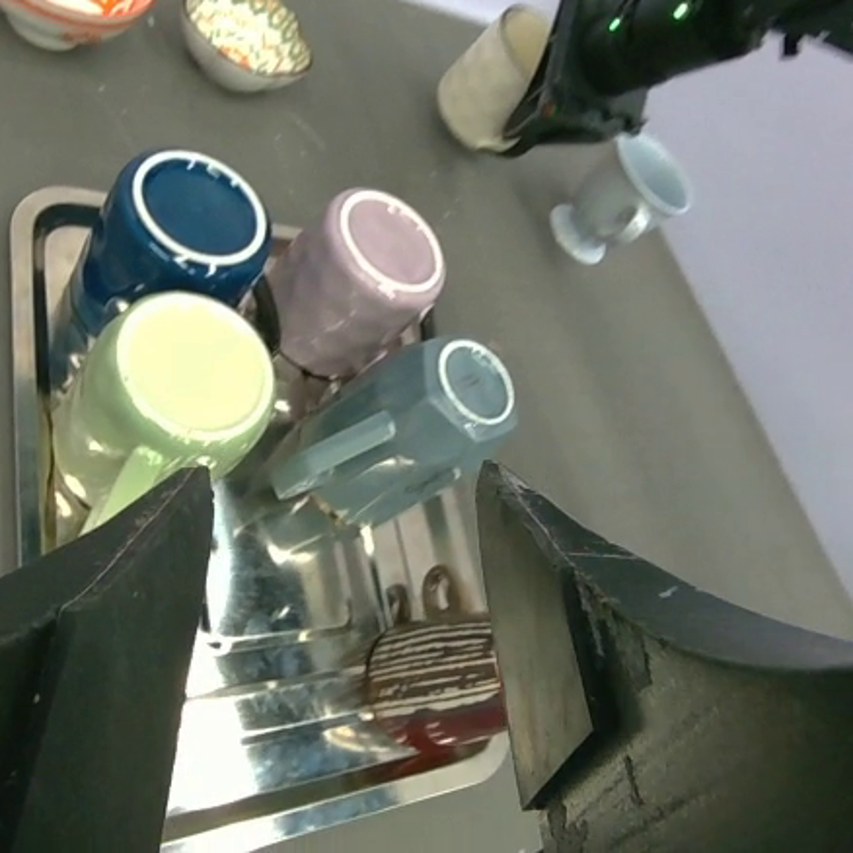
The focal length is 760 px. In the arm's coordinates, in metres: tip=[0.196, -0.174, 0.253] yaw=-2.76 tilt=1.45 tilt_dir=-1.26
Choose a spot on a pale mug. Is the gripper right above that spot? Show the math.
Pale mug: pixel (174, 390)
Going straight down, the gripper lands at: (66, 689)
Offset right in the picture ~ 0.005 m
Offset up in the picture ~ 0.106 m
Picture right, in the arm's axes = (cos(yaw), sin(yaw)) = (cos(-2.76), sin(-2.76)) = (-0.928, -0.372)
Picture up, in the arm's axes = (-sin(yaw), cos(yaw)) = (0.372, -0.928)
Move = offset right * picture right + offset up * picture up = 0.005 * (-0.928, -0.372) + 0.106 * (0.372, -0.928) = (0.035, -0.100) m
Goal = tip + move = (0.196, -0.174) + (0.035, -0.100) = (0.231, -0.274) m
Length of the move = sqrt(0.035**2 + (-0.100)**2) = 0.106 m
Lined up (within 0.02 m)? 0.106 >= 0.02, so no
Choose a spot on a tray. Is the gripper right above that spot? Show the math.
Tray: pixel (285, 754)
Going straight down, the gripper lands at: (66, 689)
Offset right in the picture ~ 0.108 m
Offset up in the picture ~ -0.019 m
Picture right, in the arm's axes = (cos(yaw), sin(yaw)) = (cos(-2.76), sin(-2.76)) = (-0.928, -0.372)
Picture up, in the arm's axes = (-sin(yaw), cos(yaw)) = (0.372, -0.928)
Move = offset right * picture right + offset up * picture up = 0.108 * (-0.928, -0.372) + (-0.019) * (0.372, -0.928) = (-0.107, -0.023) m
Goal = tip + move = (0.196, -0.174) + (-0.107, -0.023) = (0.089, -0.197) m
Length of the move = sqrt((-0.107)**2 + (-0.023)**2) = 0.109 m
Lined up (within 0.02 m)? 0.109 >= 0.02, so no
